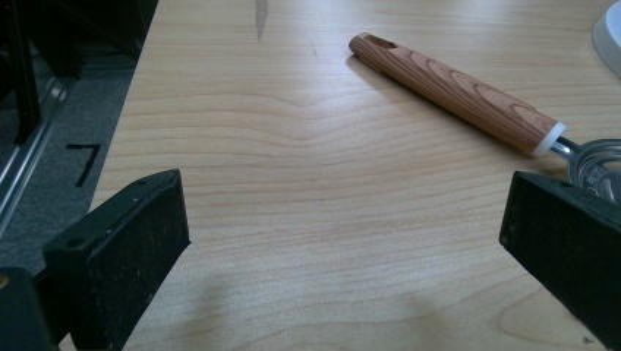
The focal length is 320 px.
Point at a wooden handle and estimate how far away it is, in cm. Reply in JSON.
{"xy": [478, 103], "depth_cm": 15.7}
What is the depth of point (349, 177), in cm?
14.4
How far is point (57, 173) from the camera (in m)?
0.972
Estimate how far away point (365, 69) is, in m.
0.195
